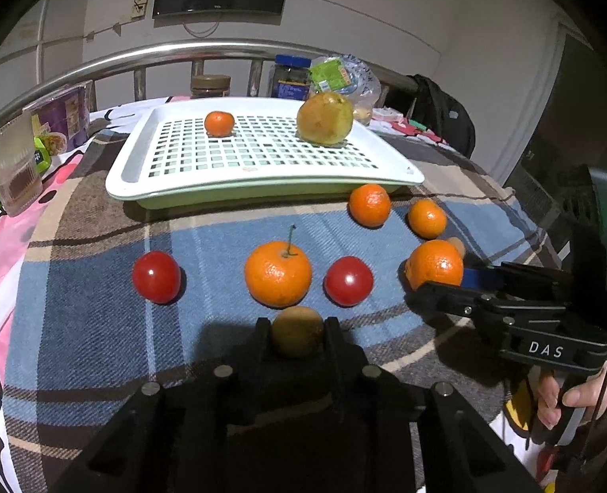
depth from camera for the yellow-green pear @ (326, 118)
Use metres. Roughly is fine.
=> 0.26 m
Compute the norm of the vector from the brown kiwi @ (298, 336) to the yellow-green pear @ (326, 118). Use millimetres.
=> 247 mm
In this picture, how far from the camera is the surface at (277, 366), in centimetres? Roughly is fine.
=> 12 cm
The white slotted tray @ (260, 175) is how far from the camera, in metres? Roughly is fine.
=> 0.17 m
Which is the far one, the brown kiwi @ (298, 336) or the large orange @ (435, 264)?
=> the large orange
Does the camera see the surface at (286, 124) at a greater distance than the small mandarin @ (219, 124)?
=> yes
